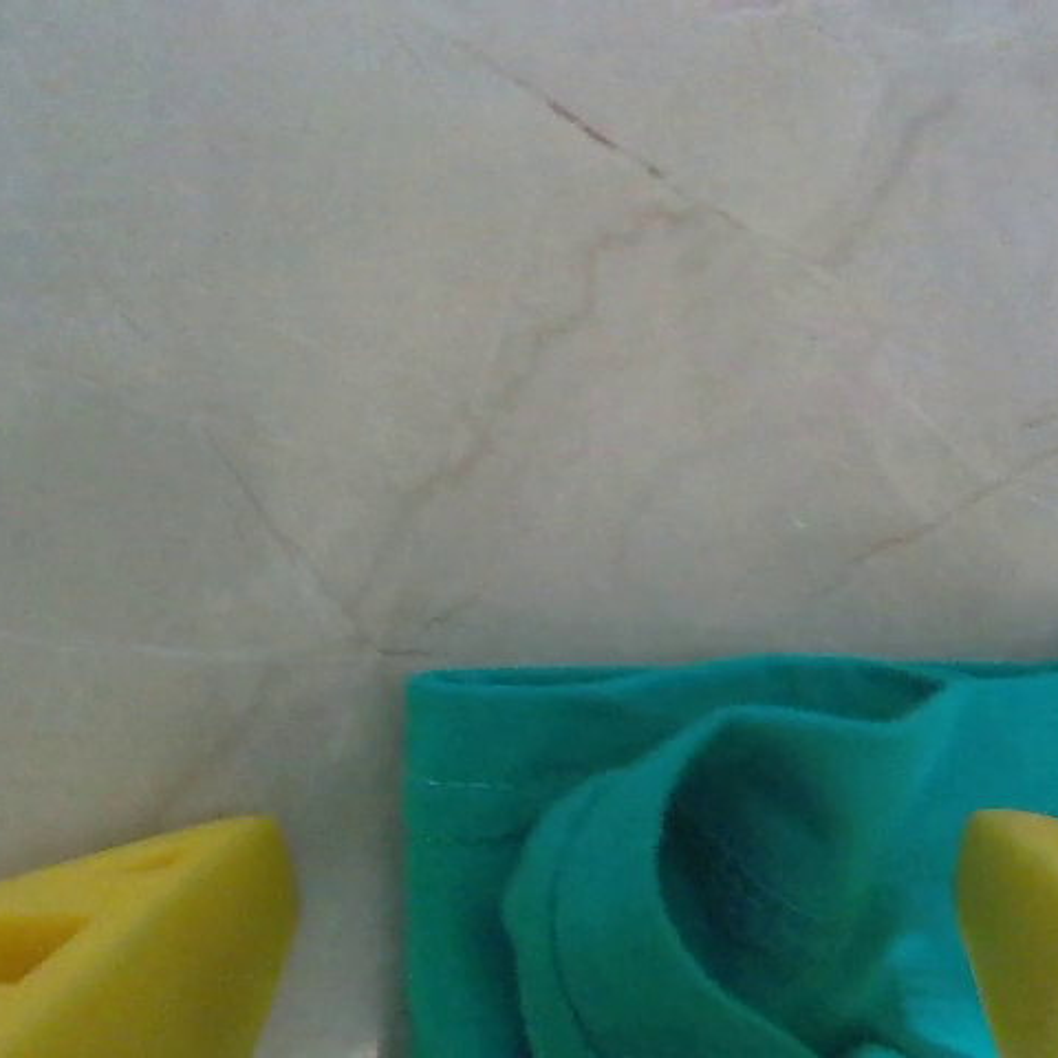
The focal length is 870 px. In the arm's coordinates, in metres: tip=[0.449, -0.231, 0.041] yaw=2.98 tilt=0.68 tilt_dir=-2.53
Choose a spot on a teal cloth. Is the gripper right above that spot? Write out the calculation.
Teal cloth: at (695, 860)
Spot straight below the gripper: (545, 813)
Error right in the image ≈ 0.014 m
Error up in the image ≈ -0.005 m
Image right, in the arm's axes = (cos(yaw), sin(yaw)) = (cos(2.98), sin(2.98)) = (-0.987, 0.161)
Image up, in the arm's axes = (-sin(yaw), cos(yaw)) = (-0.161, -0.987)
Move = error right × image right + error up × image up = 0.014 × (-0.987, 0.161) + (-0.005) × (-0.161, -0.987) = (-0.013, 0.007) m
New position = tip + move = (0.449, -0.231) + (-0.013, 0.007) = (0.436, -0.224) m
Length of the move = √((-0.013)² + 0.007²) = 0.015 m
Lined up (within 0.02 m)? 0.015 < 0.02, so yes
